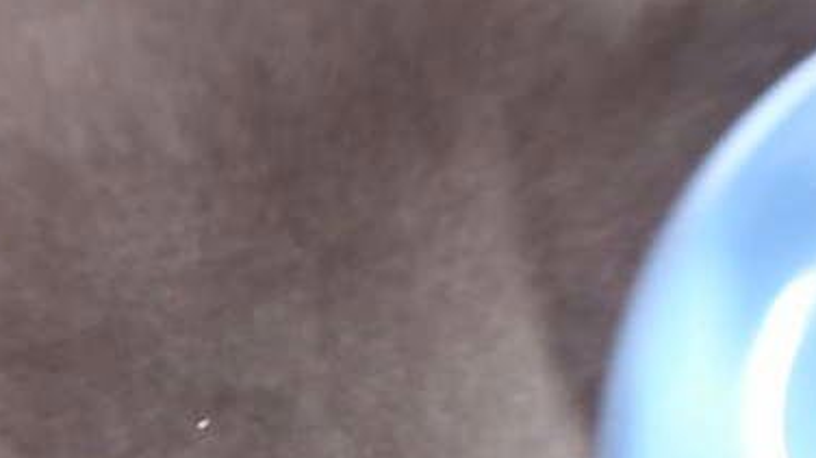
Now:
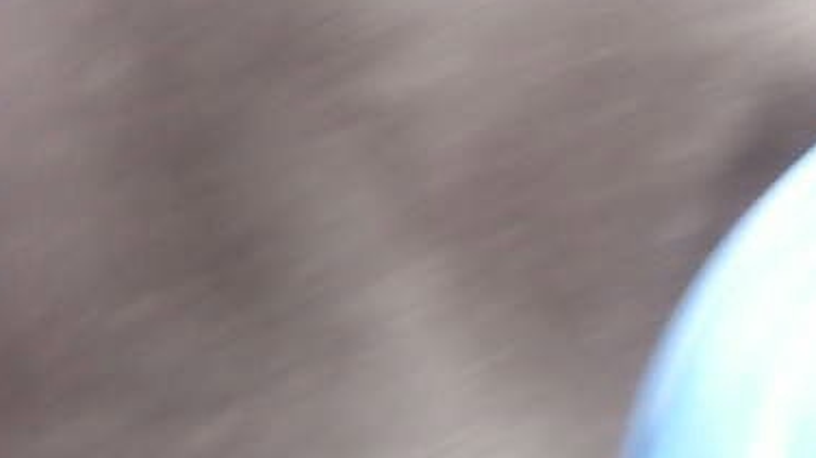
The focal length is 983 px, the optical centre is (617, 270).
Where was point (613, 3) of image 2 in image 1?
out of view
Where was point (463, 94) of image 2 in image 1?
out of view
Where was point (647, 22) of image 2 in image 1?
out of view
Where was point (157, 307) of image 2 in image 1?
out of view
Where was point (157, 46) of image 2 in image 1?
out of view
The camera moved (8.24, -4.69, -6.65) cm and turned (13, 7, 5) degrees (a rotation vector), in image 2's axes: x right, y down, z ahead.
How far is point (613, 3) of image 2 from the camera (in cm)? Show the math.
In image 1: out of view, so can't triangulate
Depth by eye ~ 30.8 cm
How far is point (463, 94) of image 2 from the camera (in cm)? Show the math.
In image 1: out of view, so can't triangulate
Depth by eye ~ 28.7 cm
